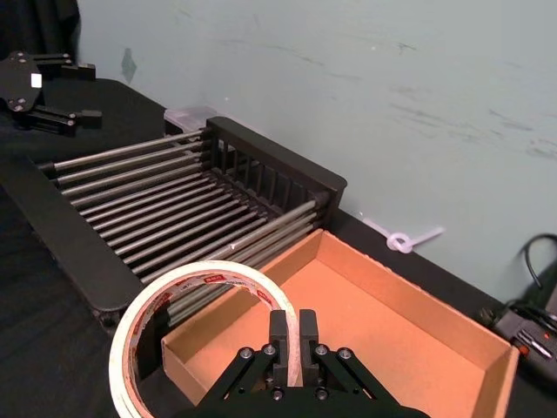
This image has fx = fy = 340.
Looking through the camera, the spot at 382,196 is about 0.43 meters away.
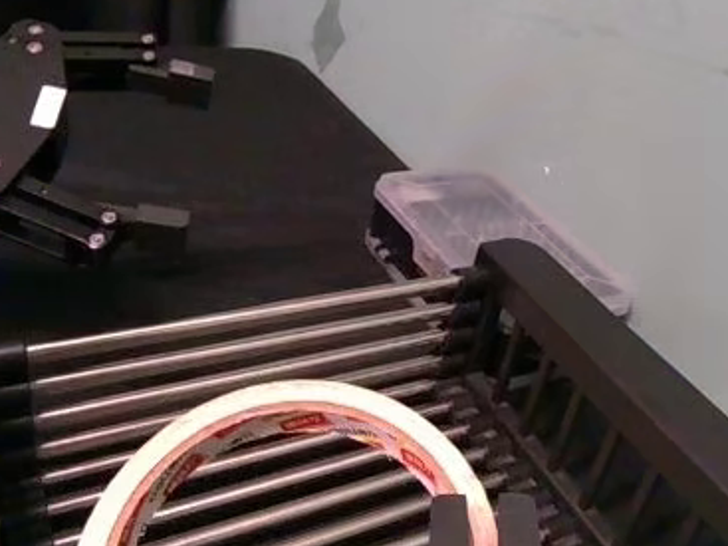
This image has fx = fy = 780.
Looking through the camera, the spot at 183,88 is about 0.34 meters away.
